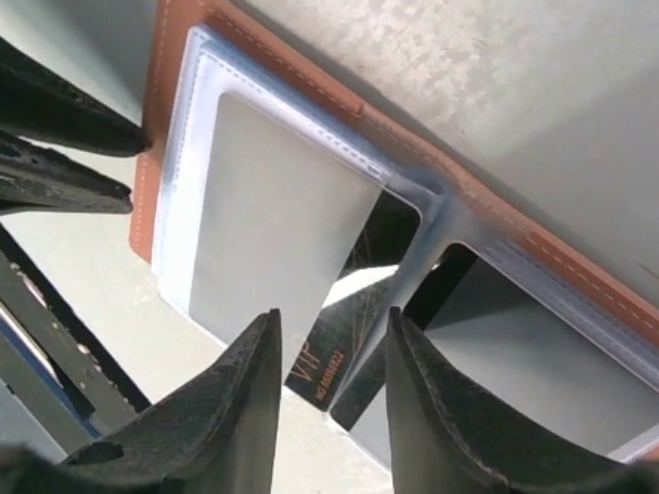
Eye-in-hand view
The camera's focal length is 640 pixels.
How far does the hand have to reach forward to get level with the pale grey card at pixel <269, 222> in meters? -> 0.027 meters
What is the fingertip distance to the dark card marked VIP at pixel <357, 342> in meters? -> 0.018 meters
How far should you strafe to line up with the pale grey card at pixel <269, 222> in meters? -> Left 0.016 meters
